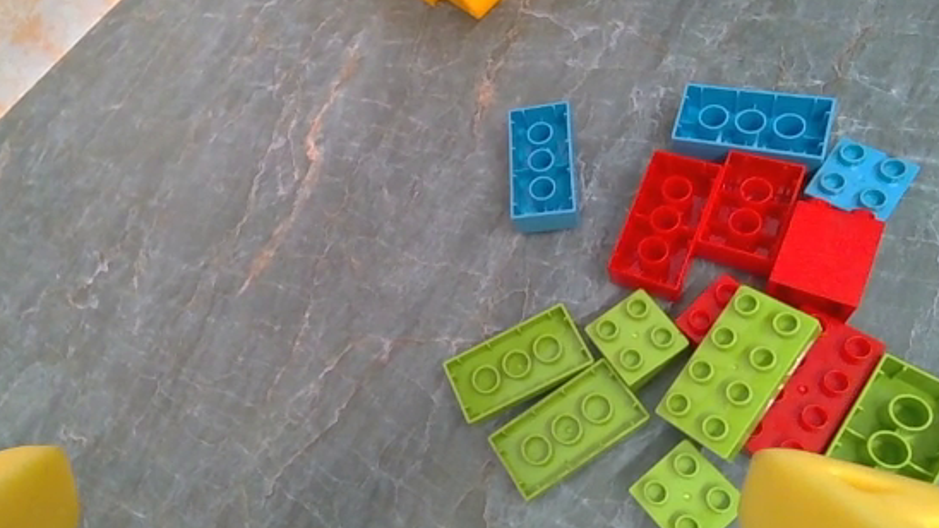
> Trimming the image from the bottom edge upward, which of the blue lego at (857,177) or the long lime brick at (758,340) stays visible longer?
the blue lego
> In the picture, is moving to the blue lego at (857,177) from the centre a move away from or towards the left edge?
away from
